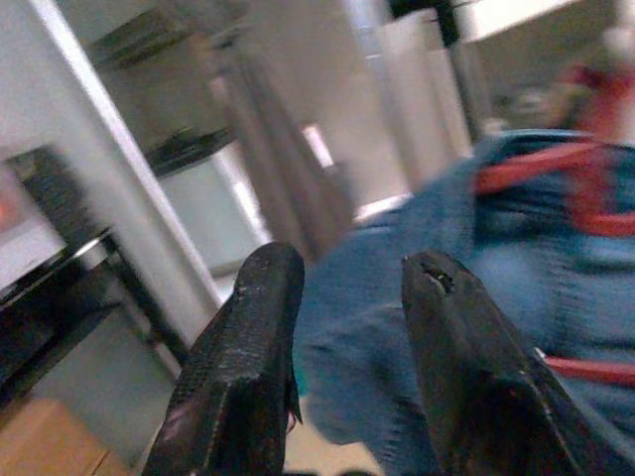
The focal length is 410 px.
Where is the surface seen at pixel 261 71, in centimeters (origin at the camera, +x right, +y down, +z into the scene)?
(-14.9, -42.3, 102.3)

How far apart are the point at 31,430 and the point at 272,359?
1.06m

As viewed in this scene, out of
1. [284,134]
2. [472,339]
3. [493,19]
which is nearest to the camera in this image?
[472,339]

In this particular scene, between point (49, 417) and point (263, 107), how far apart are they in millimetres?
864

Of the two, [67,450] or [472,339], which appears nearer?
[472,339]

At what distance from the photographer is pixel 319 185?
1.10 metres

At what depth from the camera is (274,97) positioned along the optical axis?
1025 millimetres

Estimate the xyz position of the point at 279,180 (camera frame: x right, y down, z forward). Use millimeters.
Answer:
(-111, -155, 1095)

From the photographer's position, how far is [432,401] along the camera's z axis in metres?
0.07

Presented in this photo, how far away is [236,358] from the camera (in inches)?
2.34

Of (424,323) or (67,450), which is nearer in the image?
(424,323)

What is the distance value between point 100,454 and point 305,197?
2.604ft

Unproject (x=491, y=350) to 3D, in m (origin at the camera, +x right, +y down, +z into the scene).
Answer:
(0.027, 0.018, 0.063)

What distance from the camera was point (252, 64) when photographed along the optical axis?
3.358ft

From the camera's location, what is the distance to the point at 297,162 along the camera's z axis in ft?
3.52

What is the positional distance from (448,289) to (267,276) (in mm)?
34

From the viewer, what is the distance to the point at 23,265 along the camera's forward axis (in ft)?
2.96

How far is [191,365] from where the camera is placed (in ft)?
0.20

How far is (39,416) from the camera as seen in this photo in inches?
34.44

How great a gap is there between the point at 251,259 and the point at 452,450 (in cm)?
5.3

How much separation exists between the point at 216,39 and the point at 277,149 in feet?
1.02

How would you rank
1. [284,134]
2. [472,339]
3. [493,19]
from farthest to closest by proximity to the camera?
[284,134], [493,19], [472,339]

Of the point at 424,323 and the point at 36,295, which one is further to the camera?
the point at 36,295
